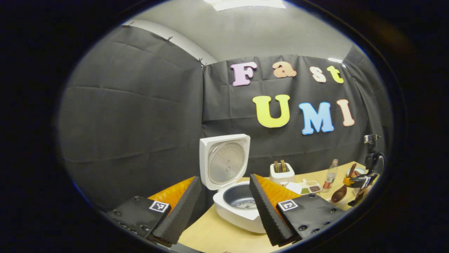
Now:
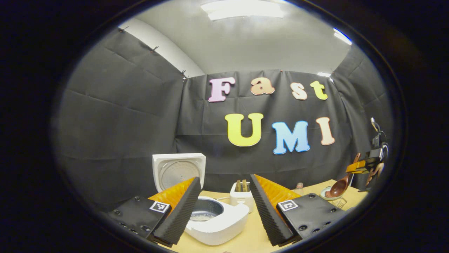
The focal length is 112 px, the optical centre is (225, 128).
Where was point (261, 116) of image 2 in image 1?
[287, 97]
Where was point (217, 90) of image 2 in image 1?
[240, 74]
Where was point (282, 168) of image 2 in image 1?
[310, 149]
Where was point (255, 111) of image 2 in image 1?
[281, 93]
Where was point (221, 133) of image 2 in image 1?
[251, 116]
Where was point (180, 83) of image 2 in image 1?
[199, 70]
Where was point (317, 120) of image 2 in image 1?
[337, 102]
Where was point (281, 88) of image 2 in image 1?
[302, 71]
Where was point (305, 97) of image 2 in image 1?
[324, 80]
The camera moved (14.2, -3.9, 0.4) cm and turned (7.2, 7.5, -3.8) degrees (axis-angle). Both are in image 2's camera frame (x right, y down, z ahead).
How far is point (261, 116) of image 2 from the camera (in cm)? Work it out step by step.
Match in image 1: (287, 97)
Lens distortion: too large to triangulate
Depth ≈ 98.5 cm
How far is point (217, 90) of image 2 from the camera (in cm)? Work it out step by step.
Match in image 1: (240, 74)
Lens distortion: too large to triangulate
Depth ≈ 119.2 cm
